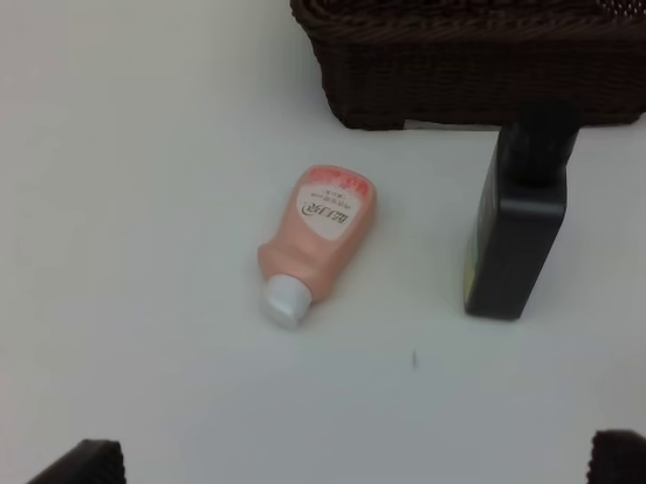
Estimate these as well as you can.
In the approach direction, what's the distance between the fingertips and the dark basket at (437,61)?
0.386 metres
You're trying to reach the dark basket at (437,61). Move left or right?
right
